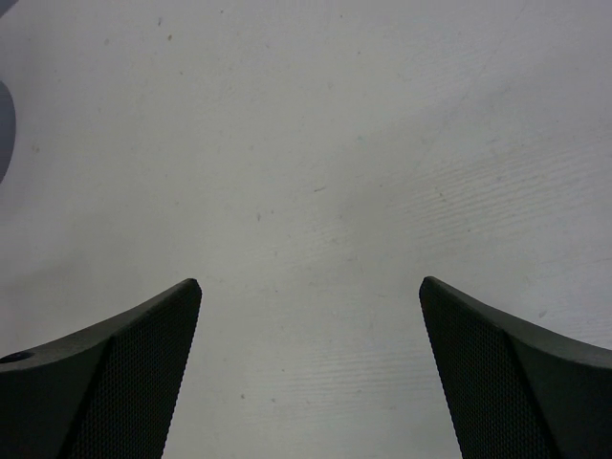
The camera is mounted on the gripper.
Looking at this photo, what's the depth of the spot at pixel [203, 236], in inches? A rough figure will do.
14 in

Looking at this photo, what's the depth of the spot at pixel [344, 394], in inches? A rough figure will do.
11 in

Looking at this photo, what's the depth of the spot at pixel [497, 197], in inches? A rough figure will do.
10 in

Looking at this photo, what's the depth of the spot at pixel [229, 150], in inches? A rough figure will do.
14 in

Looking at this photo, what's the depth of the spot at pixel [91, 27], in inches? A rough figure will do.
18 in

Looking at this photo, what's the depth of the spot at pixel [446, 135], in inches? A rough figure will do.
11 in

